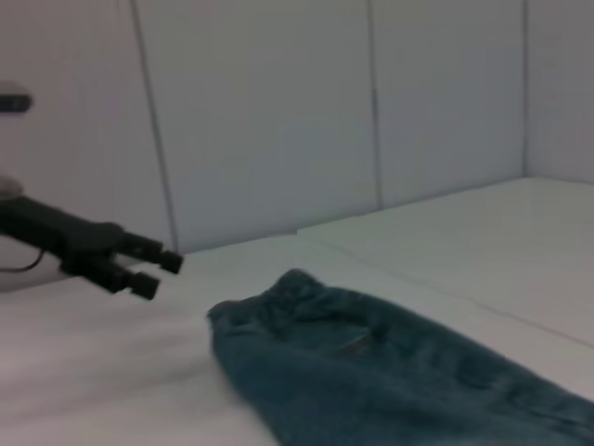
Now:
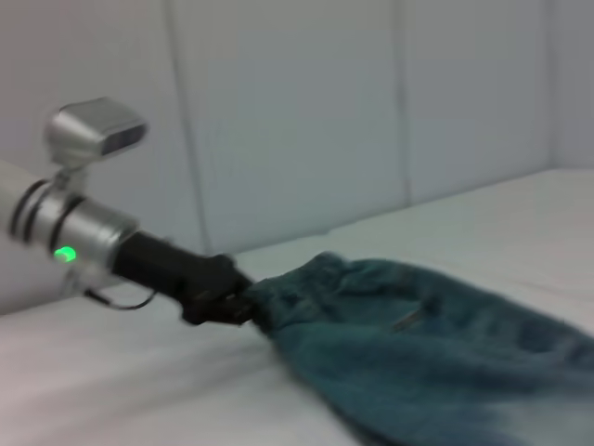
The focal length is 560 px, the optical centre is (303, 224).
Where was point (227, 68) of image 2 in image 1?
[202, 62]
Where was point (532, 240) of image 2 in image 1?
[491, 256]
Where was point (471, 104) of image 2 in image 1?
[448, 110]
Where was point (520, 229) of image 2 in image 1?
[482, 242]
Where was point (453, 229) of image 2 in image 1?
[418, 237]
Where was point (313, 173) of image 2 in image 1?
[285, 171]
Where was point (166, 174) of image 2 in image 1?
[134, 166]
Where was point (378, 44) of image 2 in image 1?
[358, 45]
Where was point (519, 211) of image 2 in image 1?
[485, 222]
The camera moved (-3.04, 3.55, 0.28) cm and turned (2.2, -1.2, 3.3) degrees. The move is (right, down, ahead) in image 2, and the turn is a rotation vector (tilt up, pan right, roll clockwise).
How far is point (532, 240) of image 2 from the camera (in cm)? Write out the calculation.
Match in image 1: (491, 256)
Lens distortion: small
With the camera's turn undone = (491, 256) rotated by (-2.2, 1.2, -3.3) degrees = (507, 267)
Parallax in y = 267 - 240 = 27 px
Pixels from centre = 267 - 224 = 43 px
Depth = (focal length × move down - pixels from centre × move ahead) / parallax = (560 × 3.55 - 43 × 0.28) / 27 = (1988 - 12.04) / 27 = 1975.96 / 27 = 73.2 cm
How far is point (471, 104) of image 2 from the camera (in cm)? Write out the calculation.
Match in image 1: (448, 110)
Lens distortion: small
With the camera's turn undone = (448, 110) rotated by (-2.2, 1.2, -3.3) degrees = (453, 123)
Parallax in y = 123 - 104 = 19 px
Pixels from centre = 123 - 224 = -101 px
Depth = (focal length × move down - pixels from centre × move ahead) / parallax = (560 × 3.55 - (-101) × 0.28) / 19 = (1988 - (-28.28)) / 19 = 2016.28 / 19 = 106.1 cm
